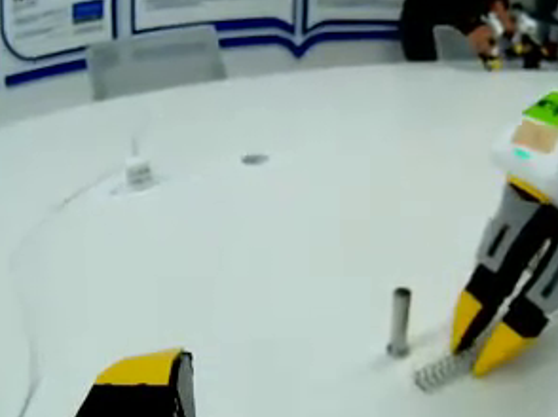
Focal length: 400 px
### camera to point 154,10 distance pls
1.89 m

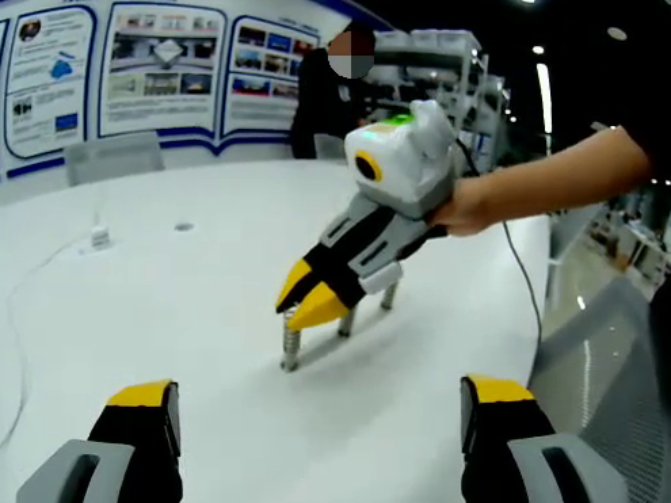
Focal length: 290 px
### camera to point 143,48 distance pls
1.28 m

